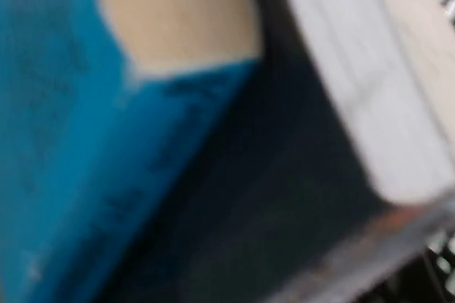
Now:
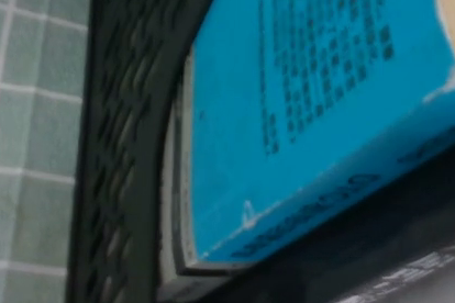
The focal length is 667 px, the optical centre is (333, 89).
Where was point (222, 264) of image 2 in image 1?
out of view
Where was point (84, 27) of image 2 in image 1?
out of view
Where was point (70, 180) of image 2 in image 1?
out of view
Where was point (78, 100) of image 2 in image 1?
out of view
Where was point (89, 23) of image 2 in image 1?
out of view
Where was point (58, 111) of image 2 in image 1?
out of view
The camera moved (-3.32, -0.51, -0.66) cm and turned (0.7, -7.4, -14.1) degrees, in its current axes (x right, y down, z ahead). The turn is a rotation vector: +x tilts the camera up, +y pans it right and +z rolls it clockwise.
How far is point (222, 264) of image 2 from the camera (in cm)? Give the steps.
Same point in image 1: out of view, so can't triangulate
Depth ≈ 19.0 cm
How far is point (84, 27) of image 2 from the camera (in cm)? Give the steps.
Same point in image 1: out of view, so can't triangulate
Depth ≈ 37.2 cm
